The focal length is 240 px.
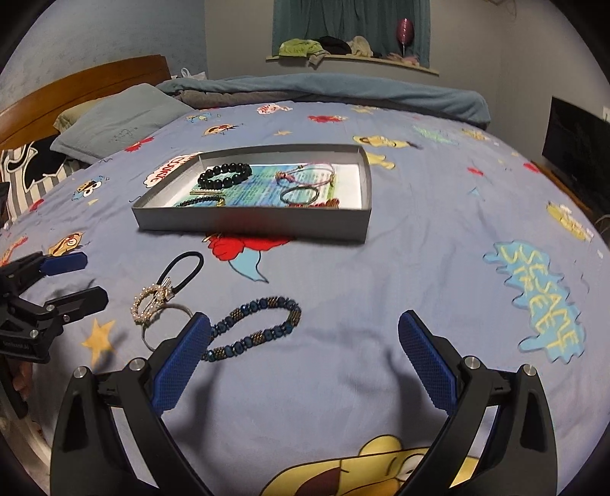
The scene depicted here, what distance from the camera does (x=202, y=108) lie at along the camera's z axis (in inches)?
40.07

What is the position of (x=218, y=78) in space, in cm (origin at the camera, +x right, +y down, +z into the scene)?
(-87.1, -177.3, 184.4)

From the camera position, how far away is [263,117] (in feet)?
2.334

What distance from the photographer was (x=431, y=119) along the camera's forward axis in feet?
2.473

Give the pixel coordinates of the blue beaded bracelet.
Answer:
[255,330]

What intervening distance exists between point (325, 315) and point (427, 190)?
252 millimetres

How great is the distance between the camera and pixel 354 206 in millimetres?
263

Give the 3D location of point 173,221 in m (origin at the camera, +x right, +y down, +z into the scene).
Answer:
(-0.149, -0.033, 0.243)

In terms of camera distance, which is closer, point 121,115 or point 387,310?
point 387,310

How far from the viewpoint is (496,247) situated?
7.80 inches

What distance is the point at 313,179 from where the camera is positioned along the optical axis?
0.323 metres

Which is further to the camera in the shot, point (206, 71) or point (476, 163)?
point (206, 71)

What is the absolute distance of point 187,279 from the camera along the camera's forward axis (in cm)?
18.9

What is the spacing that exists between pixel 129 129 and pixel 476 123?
1.540 metres

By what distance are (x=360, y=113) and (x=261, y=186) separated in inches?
25.65

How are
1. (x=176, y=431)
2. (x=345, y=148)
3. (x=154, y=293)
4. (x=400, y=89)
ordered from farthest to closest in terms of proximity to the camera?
(x=400, y=89) → (x=345, y=148) → (x=154, y=293) → (x=176, y=431)

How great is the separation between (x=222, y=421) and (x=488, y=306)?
0.214m

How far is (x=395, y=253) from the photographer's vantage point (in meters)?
0.202
